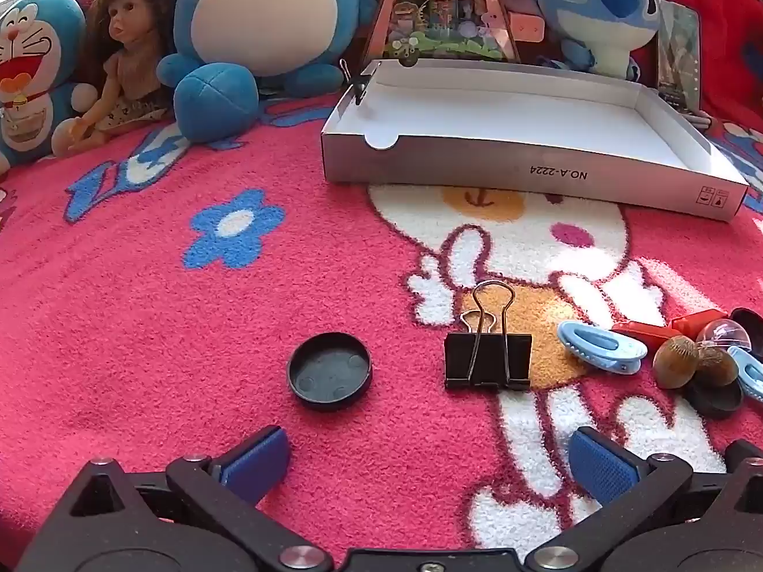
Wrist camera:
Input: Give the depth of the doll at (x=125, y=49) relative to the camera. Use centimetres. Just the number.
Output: 32.9
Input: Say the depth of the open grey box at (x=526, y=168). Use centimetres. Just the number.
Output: 25.2
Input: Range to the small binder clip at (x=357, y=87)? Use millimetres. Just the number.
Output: 324
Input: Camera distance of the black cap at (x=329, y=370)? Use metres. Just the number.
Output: 0.167
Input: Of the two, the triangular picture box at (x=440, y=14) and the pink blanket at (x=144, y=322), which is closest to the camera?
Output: pink blanket
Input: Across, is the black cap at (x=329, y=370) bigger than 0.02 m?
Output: Yes.
